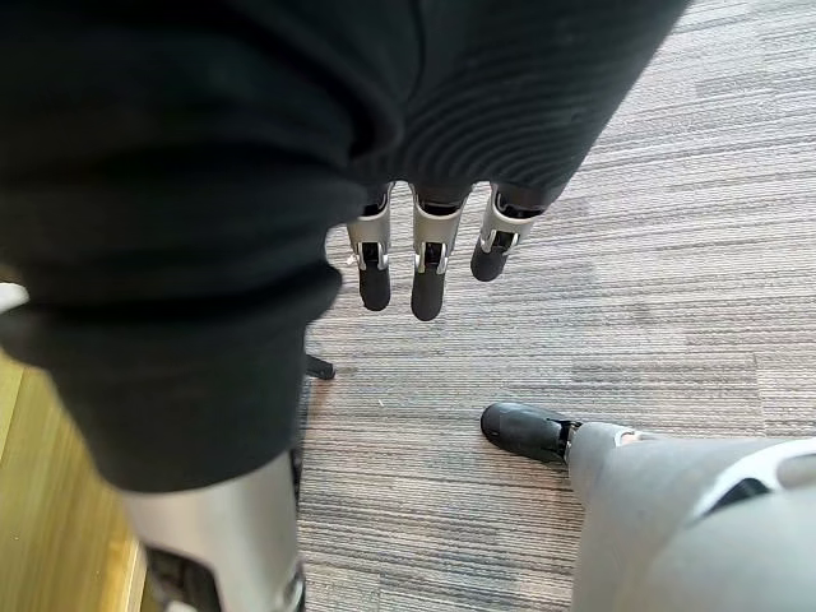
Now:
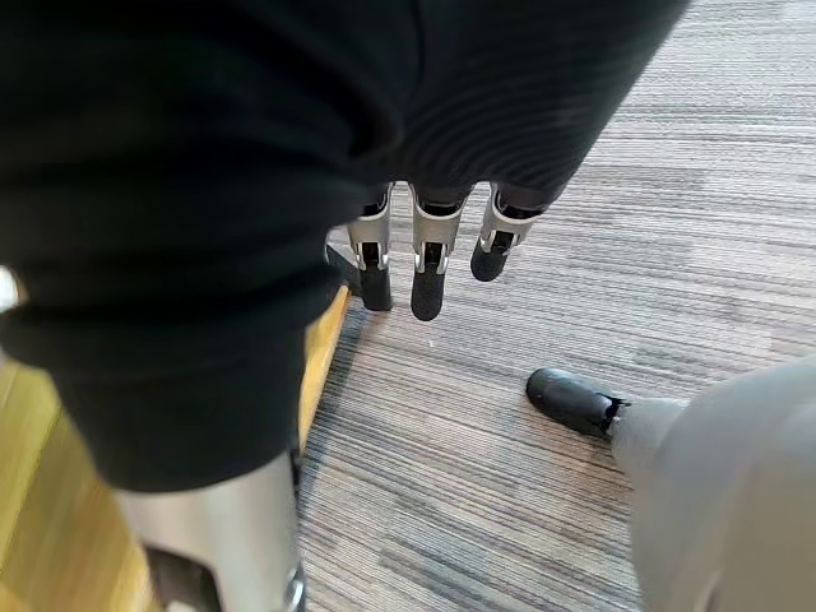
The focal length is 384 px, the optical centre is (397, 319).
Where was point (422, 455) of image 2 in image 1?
[397, 523]
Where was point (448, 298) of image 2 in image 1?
[387, 354]
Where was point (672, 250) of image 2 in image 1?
[577, 272]
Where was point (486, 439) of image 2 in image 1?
[456, 489]
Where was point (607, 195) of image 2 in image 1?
hidden
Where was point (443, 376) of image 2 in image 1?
[399, 434]
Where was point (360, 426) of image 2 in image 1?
[326, 508]
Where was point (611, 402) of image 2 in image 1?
[560, 425]
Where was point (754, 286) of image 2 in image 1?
[655, 289]
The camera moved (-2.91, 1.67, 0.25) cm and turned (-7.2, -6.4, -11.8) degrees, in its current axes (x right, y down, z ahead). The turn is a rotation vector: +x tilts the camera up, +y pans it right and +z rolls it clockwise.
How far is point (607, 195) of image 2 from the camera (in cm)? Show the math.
Same point in image 1: hidden, so can't triangulate
Depth by eye ≈ 55.1 cm
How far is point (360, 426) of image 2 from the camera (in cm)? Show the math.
Same point in image 1: (326, 508)
Lens distortion: small
Without the rotation = (326, 508) rotated by (7.2, 6.4, 11.8) degrees = (342, 436)
Disparity in x = 342 - 360 = -18 px
Pixels from centre = 342 - 397 = -55 px
Depth = (focal length · move right - pixels from centre · move ahead) / disparity = (384 · (-2.91) - (-55) · 0.25) / (-18) = (-1117.44 - (-13.75)) / (-18) = -1103.69 / (-18) = 61.3 cm
